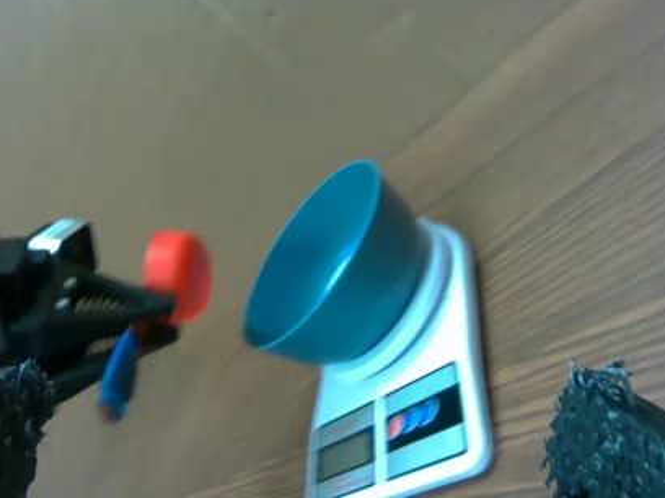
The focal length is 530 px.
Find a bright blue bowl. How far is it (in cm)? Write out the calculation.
Position in the image: (349, 316)
Edges: (286, 355), (393, 194)
Size in pixels = √((393 - 286)² + (355 - 194)²) = 193 px
Real size ≈ 13.1 cm
Depth = focal length × real size / size in pixels = 530 × 13.1 / 193 = 36.0 cm
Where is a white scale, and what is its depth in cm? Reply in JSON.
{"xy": [400, 441], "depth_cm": 32.5}
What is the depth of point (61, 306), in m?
0.293
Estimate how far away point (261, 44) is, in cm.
62.3
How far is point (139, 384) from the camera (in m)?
1.092
